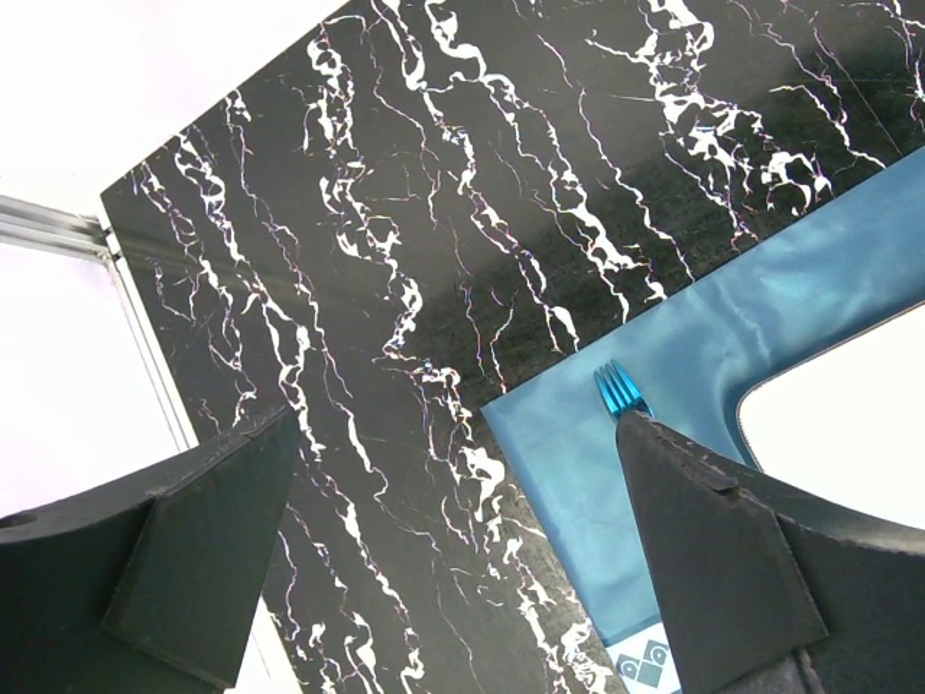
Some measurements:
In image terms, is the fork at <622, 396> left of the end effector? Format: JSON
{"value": false}
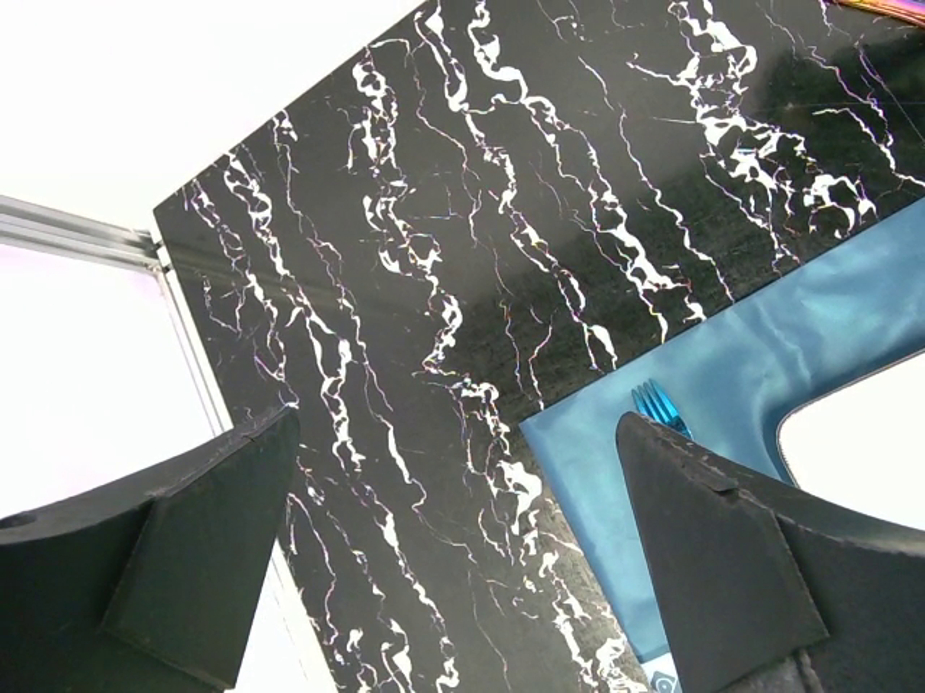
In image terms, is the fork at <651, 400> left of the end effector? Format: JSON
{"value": false}
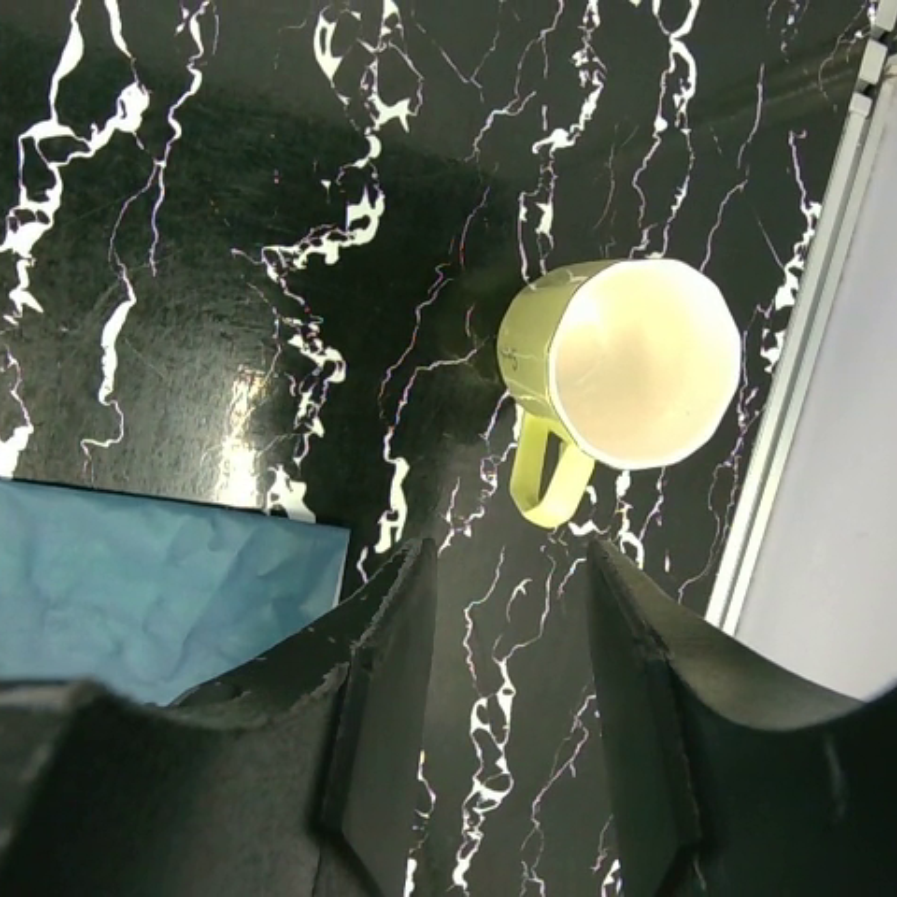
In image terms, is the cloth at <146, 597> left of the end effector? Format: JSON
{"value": true}
